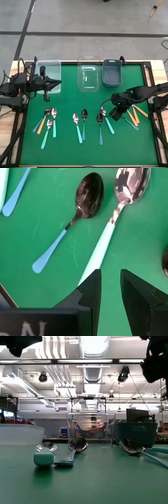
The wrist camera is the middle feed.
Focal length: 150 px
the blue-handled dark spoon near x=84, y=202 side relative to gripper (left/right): left
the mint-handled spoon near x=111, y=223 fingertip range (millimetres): 99
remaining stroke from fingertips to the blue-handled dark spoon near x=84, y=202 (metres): 0.106
